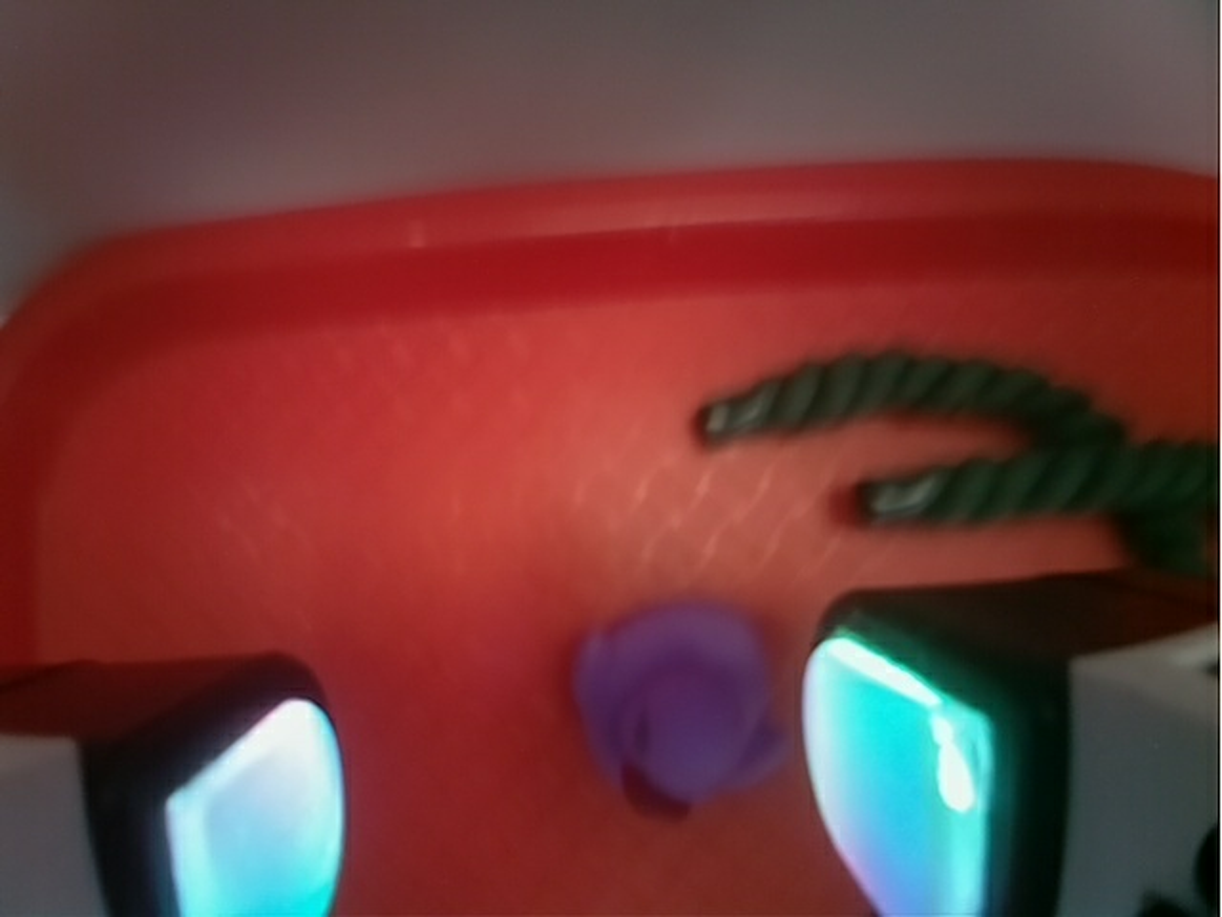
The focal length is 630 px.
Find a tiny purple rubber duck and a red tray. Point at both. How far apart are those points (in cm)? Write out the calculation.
Tiny purple rubber duck: at (673, 682), depth ≈ 10.8 cm
Red tray: at (375, 440), depth ≈ 11.5 cm
Offset in the image plane ≈ 6.8 cm
Depth offset = 11.5 − 10.8 = 0.7 cm
Straight-line distance = √(offset in the image plane² + depth offset²) = √(6.8² + 0.7²) = 6.8 cm
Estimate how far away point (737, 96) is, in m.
0.107
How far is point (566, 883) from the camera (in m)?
0.108
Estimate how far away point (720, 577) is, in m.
0.112
